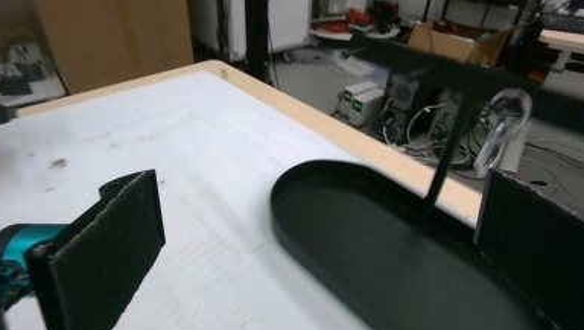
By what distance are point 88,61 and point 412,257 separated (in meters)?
1.947

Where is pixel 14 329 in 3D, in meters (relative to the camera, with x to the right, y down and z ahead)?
(-0.232, 0.137, 0.266)

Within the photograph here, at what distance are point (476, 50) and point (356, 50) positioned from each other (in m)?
2.113

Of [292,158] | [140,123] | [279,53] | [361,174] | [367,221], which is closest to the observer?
[367,221]

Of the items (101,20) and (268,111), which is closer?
(268,111)

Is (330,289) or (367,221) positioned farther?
(367,221)

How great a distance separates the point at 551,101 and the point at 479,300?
0.627ft

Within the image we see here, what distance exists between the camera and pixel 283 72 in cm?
251.9

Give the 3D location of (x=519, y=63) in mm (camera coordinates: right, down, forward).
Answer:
(1397, -627, 2067)

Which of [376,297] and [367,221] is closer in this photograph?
[376,297]

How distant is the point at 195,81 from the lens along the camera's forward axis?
683 mm

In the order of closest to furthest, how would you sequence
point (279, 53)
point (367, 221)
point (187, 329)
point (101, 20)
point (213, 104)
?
1. point (187, 329)
2. point (367, 221)
3. point (213, 104)
4. point (101, 20)
5. point (279, 53)

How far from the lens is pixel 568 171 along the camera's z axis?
1.613 metres

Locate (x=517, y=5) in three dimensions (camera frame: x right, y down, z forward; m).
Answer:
(1.508, -1.067, 2.249)

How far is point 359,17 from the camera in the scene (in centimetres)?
291.8

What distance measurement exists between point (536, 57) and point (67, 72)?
2605 millimetres

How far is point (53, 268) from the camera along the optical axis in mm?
51

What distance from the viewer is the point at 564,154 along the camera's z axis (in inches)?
68.15

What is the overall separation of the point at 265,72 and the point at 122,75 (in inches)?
37.26

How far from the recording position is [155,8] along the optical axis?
71.72 inches

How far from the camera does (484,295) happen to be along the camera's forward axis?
317mm

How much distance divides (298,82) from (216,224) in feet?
6.843

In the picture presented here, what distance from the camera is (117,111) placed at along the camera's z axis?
56.8cm
